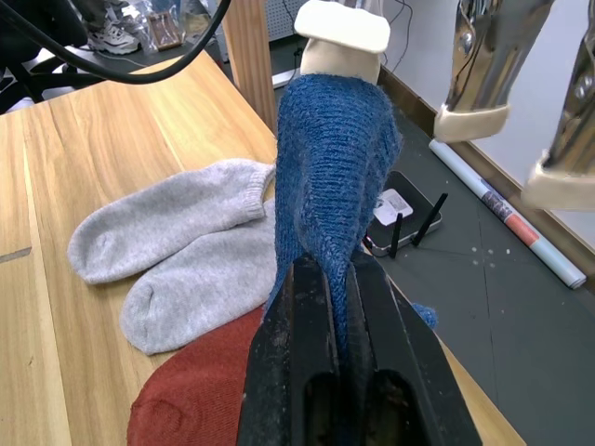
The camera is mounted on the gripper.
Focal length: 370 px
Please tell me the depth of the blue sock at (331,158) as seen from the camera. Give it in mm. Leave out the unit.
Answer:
95
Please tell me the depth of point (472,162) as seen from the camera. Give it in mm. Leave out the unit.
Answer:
1240
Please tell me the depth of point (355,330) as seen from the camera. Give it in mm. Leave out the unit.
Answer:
66
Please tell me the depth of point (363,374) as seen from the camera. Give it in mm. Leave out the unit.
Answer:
61
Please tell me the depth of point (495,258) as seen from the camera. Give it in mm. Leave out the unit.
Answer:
1030
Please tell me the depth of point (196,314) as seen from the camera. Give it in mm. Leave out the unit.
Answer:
261
